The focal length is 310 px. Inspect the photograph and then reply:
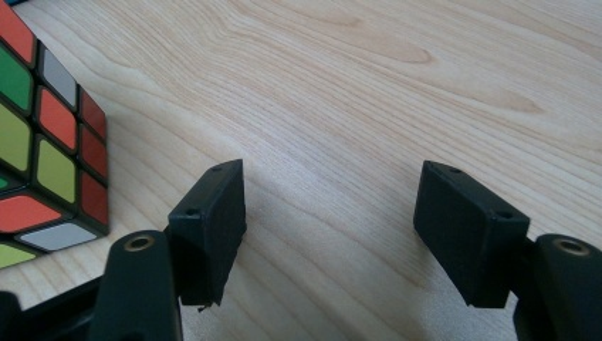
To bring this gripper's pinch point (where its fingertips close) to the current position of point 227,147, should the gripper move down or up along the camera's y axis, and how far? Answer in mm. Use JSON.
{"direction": "up", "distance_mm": 18}

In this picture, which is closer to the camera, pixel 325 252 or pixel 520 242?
pixel 520 242

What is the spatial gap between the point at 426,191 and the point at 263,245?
0.176ft

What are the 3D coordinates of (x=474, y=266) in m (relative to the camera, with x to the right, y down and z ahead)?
(0.036, 0.020, 0.063)

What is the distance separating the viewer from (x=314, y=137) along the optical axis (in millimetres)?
124

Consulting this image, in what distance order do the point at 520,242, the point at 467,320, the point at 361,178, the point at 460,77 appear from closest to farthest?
the point at 520,242, the point at 467,320, the point at 361,178, the point at 460,77

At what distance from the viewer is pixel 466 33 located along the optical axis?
0.15m

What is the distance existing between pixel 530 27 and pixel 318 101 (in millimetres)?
121

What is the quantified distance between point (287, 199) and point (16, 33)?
9.2 centimetres

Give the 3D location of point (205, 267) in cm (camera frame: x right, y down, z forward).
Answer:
(-1.9, 1.9, 6.2)

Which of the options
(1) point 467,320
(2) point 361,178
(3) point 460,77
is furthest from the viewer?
(3) point 460,77

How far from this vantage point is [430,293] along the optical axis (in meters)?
0.10

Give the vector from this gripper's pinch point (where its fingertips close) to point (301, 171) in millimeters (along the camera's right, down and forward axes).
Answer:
(-8, -8, 4)

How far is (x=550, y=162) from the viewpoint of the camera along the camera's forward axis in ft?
0.39

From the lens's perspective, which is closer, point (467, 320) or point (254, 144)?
point (467, 320)

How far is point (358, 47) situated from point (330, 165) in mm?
69

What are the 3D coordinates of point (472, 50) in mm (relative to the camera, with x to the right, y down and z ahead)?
(84, -59, 149)

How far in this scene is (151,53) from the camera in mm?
149

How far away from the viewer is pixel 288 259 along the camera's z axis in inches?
3.93

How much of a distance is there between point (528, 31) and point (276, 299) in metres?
0.18

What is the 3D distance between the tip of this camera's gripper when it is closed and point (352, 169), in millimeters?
15

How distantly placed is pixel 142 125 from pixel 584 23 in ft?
0.73

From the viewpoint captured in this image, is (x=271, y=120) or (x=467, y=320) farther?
(x=271, y=120)

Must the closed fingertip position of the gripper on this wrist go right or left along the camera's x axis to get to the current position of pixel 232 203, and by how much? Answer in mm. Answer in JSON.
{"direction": "left", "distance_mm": 26}

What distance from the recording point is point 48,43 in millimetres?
153

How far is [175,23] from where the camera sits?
0.16m

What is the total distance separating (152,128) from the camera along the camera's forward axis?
0.415 feet
